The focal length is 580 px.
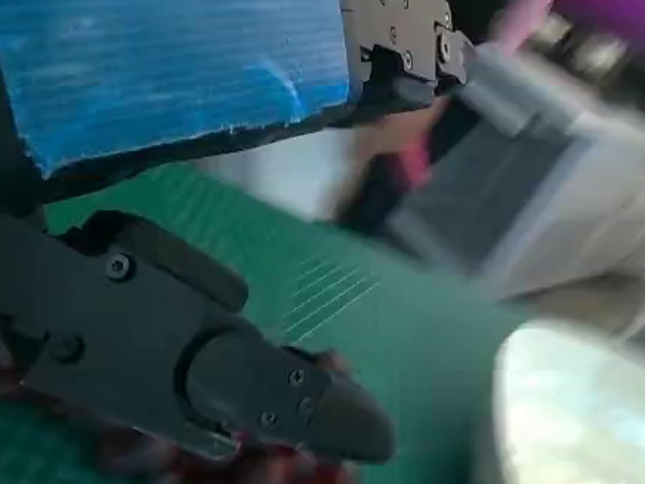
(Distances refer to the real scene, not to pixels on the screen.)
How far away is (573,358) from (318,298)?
171 mm

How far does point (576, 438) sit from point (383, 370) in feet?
0.442

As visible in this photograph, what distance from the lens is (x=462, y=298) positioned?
44.4cm

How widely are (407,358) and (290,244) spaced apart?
113 mm

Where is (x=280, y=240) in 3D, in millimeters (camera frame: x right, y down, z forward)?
(-28, -1, 402)

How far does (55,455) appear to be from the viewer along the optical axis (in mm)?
222

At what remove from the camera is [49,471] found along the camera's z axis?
0.216 metres

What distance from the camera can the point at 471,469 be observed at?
298mm

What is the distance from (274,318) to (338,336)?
0.129 feet

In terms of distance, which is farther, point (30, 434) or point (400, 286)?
point (400, 286)

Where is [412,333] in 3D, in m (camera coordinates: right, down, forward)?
(0.058, 0.059, 0.375)

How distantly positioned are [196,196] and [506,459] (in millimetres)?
260

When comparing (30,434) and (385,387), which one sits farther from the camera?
(385,387)

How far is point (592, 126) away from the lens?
1549mm

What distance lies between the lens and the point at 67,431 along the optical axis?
231 millimetres

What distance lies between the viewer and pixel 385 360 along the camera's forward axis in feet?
1.125

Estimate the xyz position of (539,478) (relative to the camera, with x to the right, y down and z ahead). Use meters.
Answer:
(0.118, 0.129, 0.310)

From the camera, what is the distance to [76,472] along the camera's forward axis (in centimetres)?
22.0

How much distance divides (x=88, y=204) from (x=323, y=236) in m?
0.163

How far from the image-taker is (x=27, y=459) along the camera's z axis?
0.709 ft
